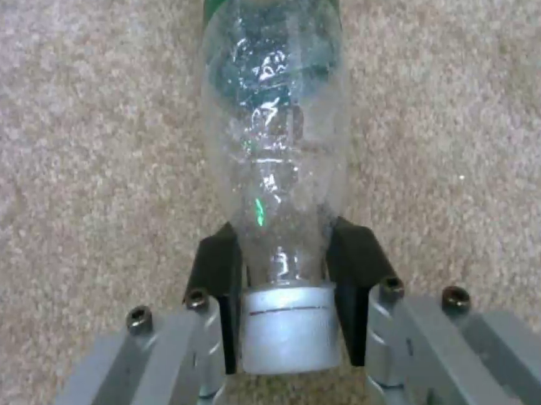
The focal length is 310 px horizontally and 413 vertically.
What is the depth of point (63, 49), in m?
0.170
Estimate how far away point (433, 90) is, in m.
0.164
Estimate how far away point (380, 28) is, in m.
0.177
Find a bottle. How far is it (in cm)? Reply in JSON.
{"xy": [274, 113], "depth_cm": 10.5}
